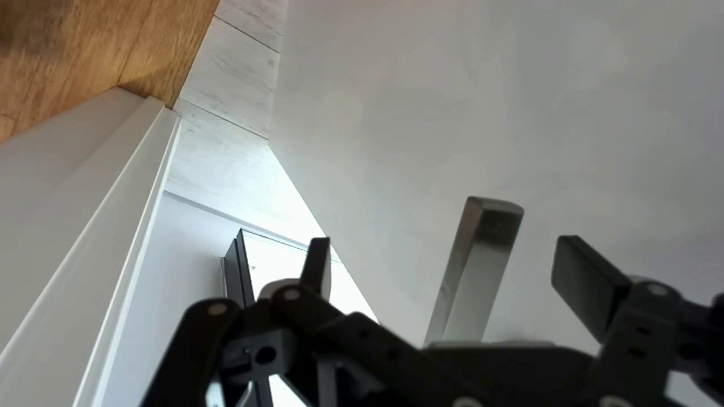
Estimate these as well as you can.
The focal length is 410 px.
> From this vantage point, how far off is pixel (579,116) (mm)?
230 mm
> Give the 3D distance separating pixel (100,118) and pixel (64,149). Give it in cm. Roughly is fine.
20 cm
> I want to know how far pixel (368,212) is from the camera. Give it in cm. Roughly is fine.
49 cm
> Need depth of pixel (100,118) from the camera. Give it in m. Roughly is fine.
0.64 m
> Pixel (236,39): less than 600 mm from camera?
no
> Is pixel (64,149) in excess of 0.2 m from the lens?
yes
